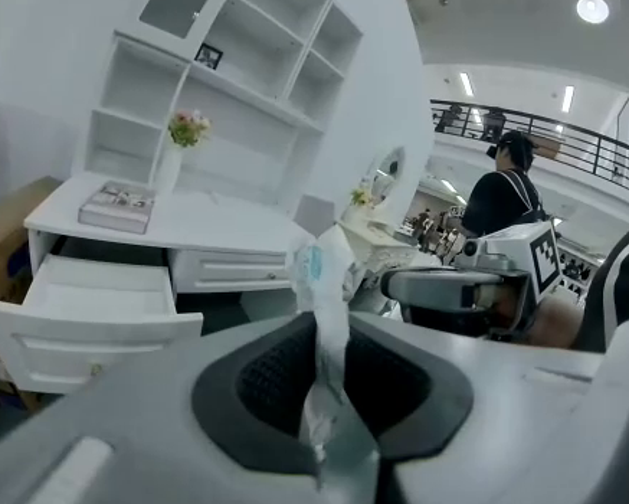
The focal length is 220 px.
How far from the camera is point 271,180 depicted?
1.29 meters

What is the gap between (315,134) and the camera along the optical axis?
1.10m

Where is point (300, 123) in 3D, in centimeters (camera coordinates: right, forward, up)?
(-8.5, 103.3, 68.9)

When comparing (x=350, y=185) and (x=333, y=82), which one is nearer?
(x=333, y=82)

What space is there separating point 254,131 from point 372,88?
1.04m

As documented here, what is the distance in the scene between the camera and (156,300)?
57.7cm

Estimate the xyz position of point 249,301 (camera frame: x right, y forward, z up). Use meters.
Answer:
(-0.466, 1.568, -0.367)

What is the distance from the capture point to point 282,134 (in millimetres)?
1181

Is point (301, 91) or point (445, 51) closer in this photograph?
point (301, 91)

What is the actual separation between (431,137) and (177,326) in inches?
121.78

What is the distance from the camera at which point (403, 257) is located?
200.8 centimetres

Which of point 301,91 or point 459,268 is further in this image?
point 301,91

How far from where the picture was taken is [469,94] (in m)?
3.78

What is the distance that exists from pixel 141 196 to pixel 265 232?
470 mm

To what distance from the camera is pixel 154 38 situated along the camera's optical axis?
0.41 meters

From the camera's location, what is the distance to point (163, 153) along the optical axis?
68.6 cm

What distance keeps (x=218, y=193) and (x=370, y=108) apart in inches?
52.54

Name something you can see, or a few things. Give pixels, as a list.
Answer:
- person (503, 189)
- open drawer (82, 308)
